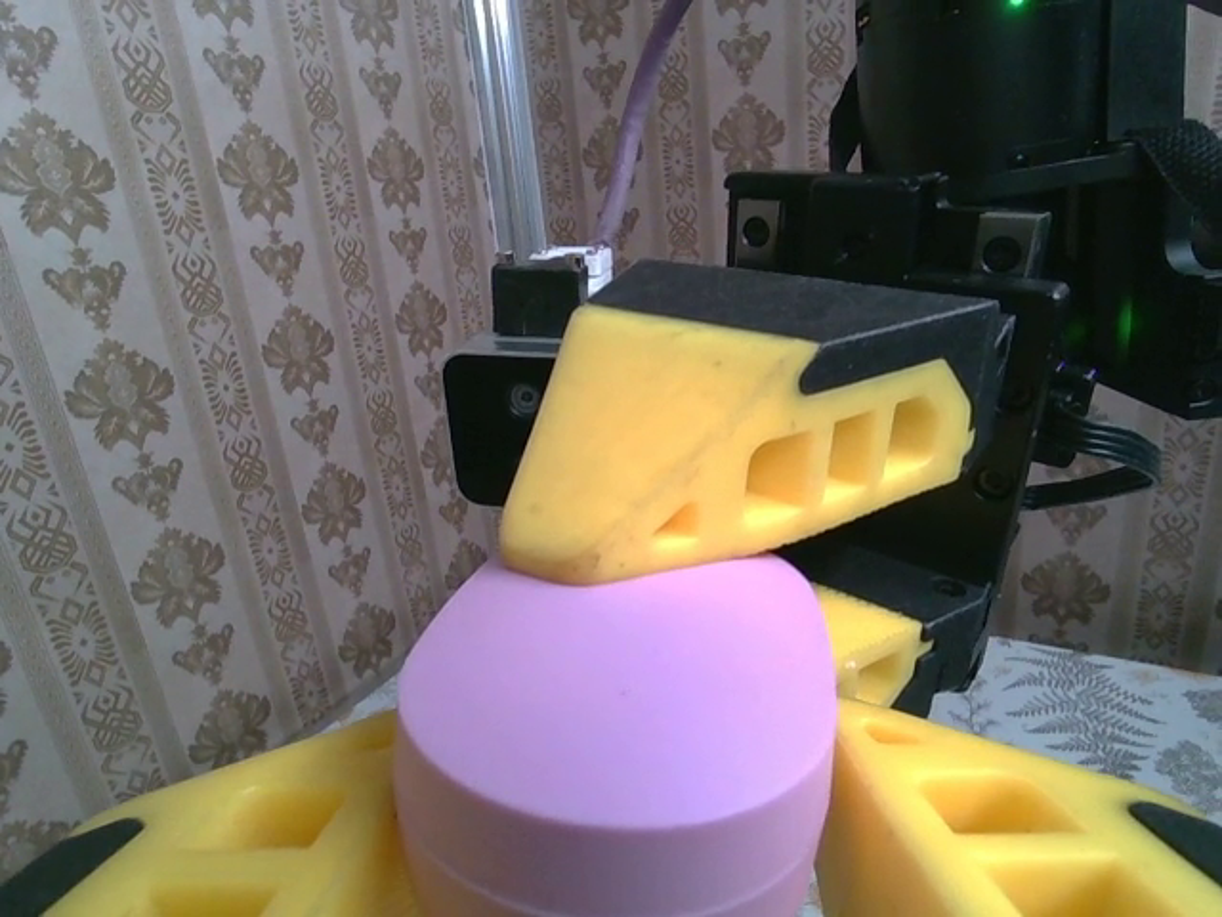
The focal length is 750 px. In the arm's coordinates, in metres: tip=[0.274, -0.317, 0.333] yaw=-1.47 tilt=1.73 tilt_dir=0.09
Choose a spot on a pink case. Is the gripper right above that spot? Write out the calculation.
Pink case: pixel (611, 726)
Where the gripper would land: (631, 732)
Gap right in the picture ≈ 0.000 m
Gap up in the picture ≈ -0.027 m
Picture right, in the arm's axes = (cos(yaw), sin(yaw)) = (cos(-1.47), sin(-1.47)) = (0.101, -0.995)
Picture up, in the arm's axes = (-sin(yaw), cos(yaw)) = (0.995, 0.101)
Move = gap right × picture right + gap up × picture up = 0.000 × (0.101, -0.995) + (-0.027) × (0.995, 0.101) = (-0.027, -0.003) m
Goal = tip + move = (0.274, -0.317) + (-0.027, -0.003) = (0.247, -0.320) m
Distance to move = √((-0.027)² + (-0.003)²) = 0.027 m
Lined up (within 0.02 m)? 0.027 ≥ 0.02, so no
